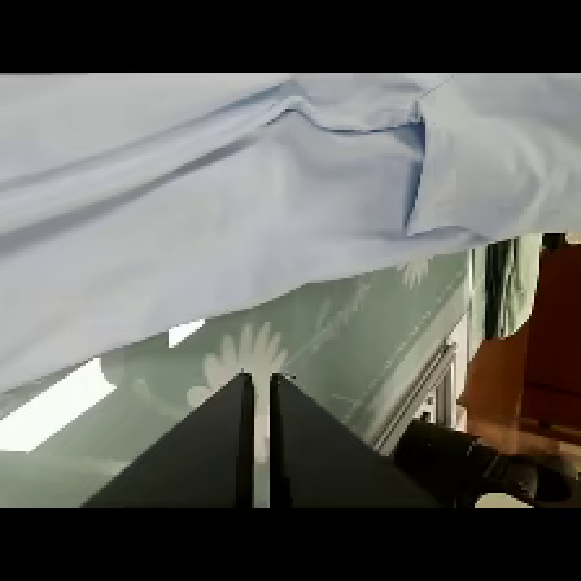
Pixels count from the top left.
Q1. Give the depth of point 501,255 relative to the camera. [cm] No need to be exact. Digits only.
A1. 89

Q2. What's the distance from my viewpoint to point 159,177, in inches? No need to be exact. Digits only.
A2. 12

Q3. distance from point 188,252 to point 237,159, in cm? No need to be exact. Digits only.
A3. 6

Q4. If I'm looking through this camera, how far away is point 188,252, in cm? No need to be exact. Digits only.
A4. 34

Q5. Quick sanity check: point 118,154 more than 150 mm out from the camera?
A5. yes

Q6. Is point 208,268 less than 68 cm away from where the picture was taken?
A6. yes

